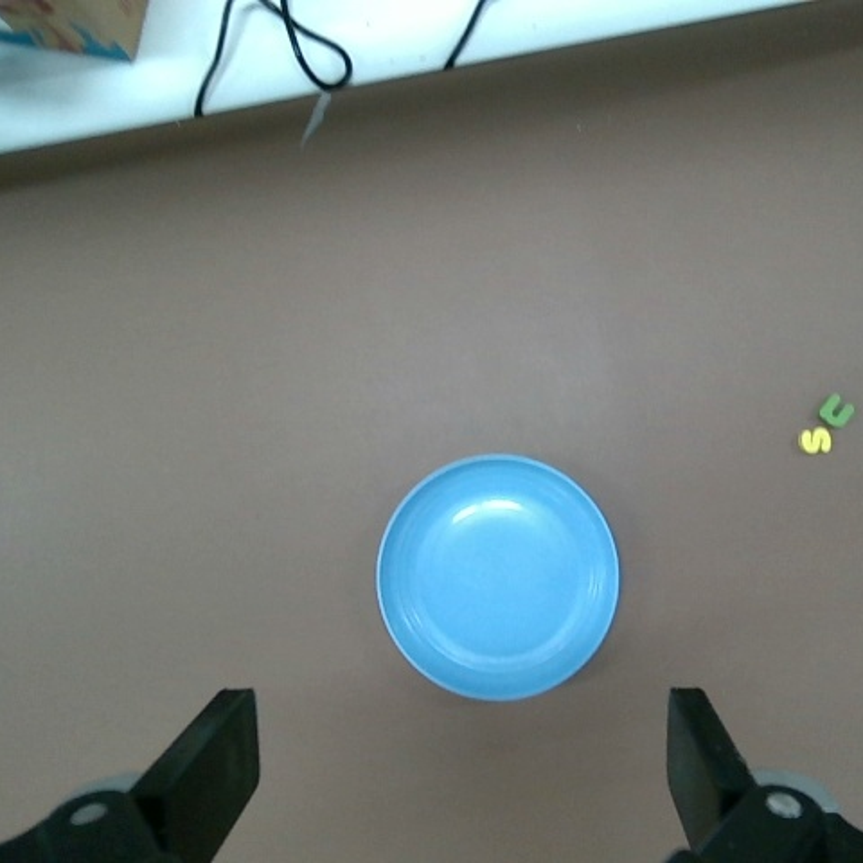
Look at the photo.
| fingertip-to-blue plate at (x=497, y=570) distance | 42 cm |
